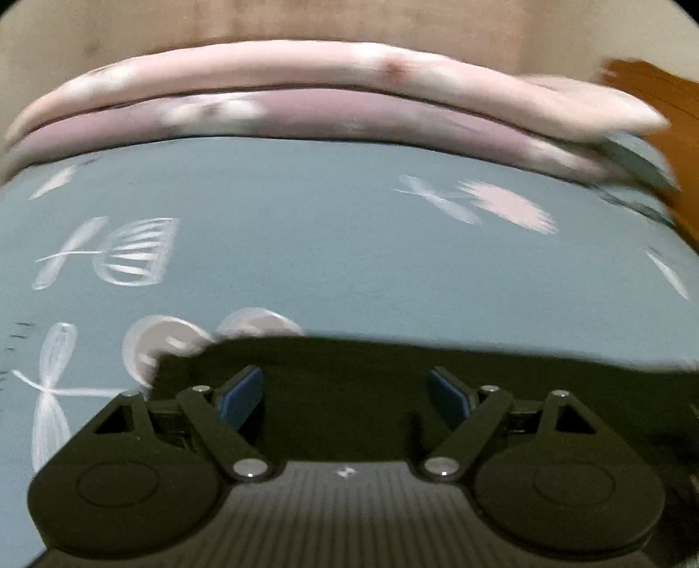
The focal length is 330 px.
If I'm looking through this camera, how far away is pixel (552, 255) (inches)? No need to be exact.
14 inches.
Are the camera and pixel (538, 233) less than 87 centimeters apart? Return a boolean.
True
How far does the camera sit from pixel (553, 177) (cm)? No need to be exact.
66 centimeters.
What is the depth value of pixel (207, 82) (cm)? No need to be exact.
51 centimeters.
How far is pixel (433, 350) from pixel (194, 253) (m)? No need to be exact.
0.22 meters.
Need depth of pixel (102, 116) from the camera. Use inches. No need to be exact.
19 inches.
